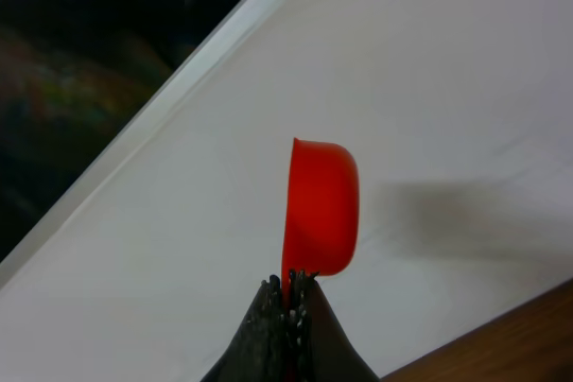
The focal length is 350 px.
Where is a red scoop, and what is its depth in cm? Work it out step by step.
Pixel: (323, 201)
Edge pixels: (286, 217), (356, 223)
Size in the image = √((356 - 286)² + (223 - 217)²) = 70 px
Real size ≈ 2.2 cm
Distance from the camera = focal length × real size / size in the image = 350 × 2.2 / 70 = 11.0 cm
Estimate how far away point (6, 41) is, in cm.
160.1
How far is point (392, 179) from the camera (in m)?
0.295
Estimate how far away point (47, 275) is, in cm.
36.6
